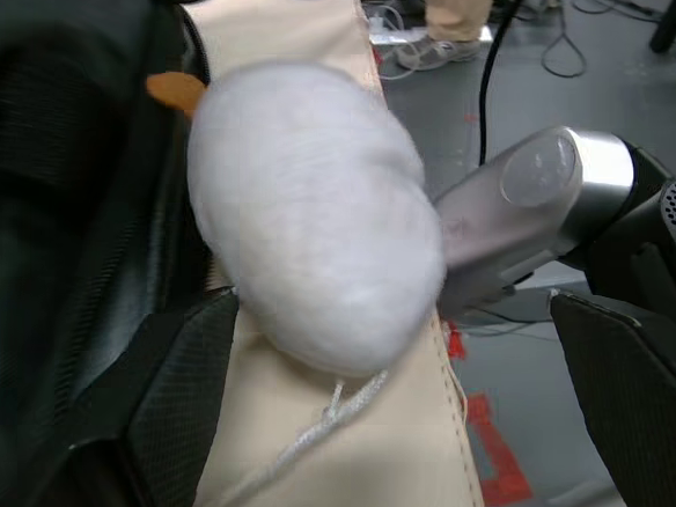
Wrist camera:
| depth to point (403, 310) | 9.7 centimeters |
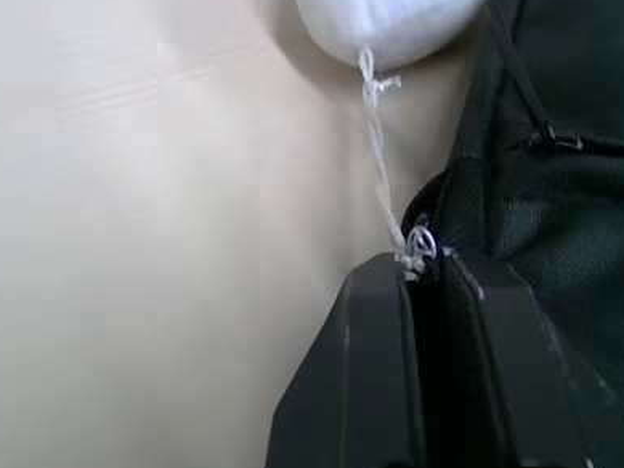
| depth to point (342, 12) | 13.6 centimeters |
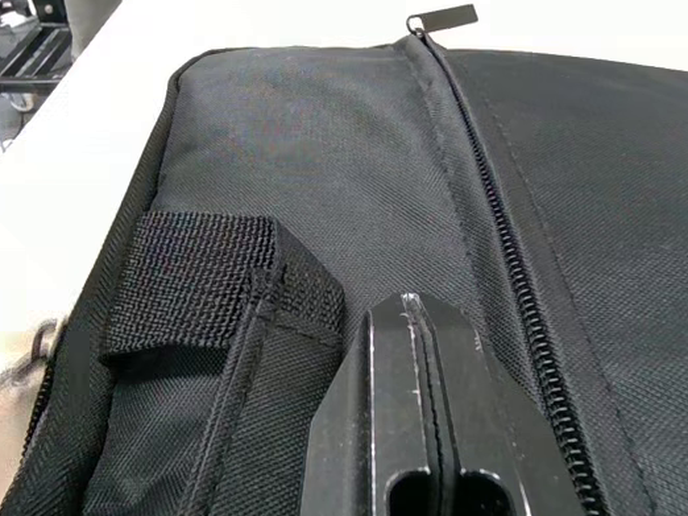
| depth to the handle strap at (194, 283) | 10.1 centimeters |
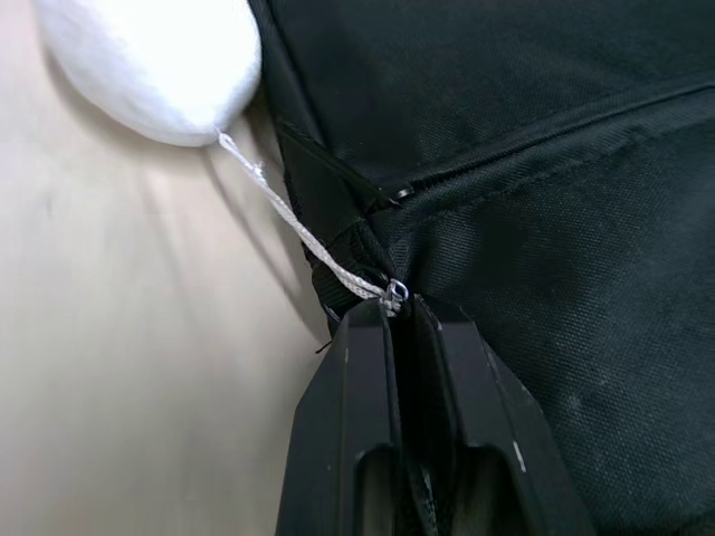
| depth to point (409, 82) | 12.2 centimeters |
